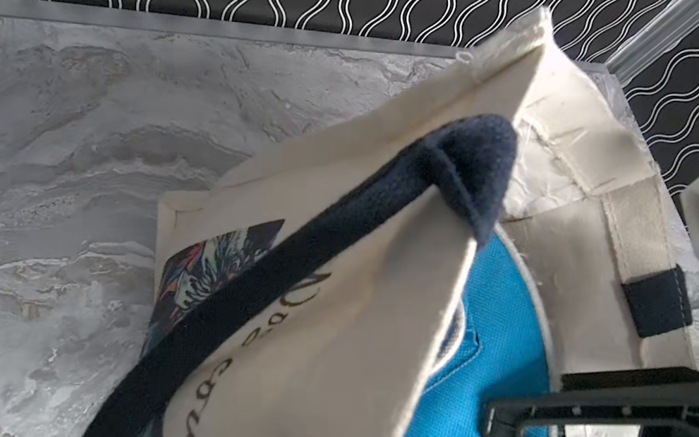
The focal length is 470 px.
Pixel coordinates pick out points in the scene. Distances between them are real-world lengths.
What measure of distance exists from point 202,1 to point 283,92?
0.384 feet

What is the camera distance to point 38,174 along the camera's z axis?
1.157 ft

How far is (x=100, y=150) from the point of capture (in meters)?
0.379

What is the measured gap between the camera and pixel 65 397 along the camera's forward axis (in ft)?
0.977

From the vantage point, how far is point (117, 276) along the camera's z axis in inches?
13.53

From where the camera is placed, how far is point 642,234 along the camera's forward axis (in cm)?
26.2

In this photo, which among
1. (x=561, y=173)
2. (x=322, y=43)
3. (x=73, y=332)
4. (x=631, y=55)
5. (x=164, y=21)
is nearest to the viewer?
(x=561, y=173)

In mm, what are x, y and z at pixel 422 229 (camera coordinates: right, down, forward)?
(16, 3, 104)

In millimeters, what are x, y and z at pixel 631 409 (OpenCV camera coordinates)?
(116, 74, 189)

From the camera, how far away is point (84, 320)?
0.322 m

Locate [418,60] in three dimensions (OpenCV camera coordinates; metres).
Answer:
(0.081, -0.172, 0.589)

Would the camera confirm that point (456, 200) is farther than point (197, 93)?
No

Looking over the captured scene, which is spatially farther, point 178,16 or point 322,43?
point 322,43

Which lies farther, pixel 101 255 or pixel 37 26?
pixel 37 26

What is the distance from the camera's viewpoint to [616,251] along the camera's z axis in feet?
0.874

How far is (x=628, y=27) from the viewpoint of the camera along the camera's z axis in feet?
2.489

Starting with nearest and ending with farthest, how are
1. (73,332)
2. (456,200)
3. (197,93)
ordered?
1. (456,200)
2. (73,332)
3. (197,93)

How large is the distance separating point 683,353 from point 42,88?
0.469 meters

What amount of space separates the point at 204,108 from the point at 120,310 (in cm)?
18.5

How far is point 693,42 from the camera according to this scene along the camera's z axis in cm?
74.0

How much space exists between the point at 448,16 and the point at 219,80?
313 millimetres

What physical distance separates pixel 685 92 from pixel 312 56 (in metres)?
0.594

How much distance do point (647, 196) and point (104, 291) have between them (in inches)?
13.83
